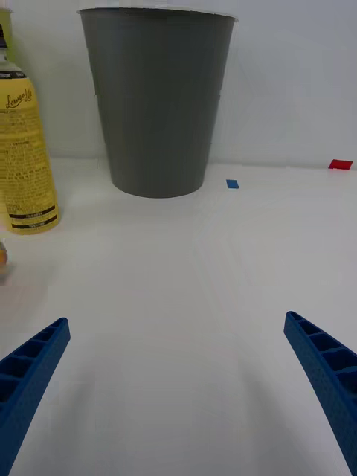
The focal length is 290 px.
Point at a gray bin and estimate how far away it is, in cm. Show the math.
Position in the image: (157, 104)
Endpoints: (151, 198), (158, 8)
Apparent span = √((158 - 151)² + (198 - 8)²) = 190 px
Real span ≈ 22.8 cm
Distance from the camera = focal length × real span / apparent span = 290 × 22.8 / 190 = 34.8 cm
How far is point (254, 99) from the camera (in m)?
0.532
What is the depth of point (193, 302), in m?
0.265
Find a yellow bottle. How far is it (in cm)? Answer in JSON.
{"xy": [27, 160], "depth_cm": 30.1}
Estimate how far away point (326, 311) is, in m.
0.262
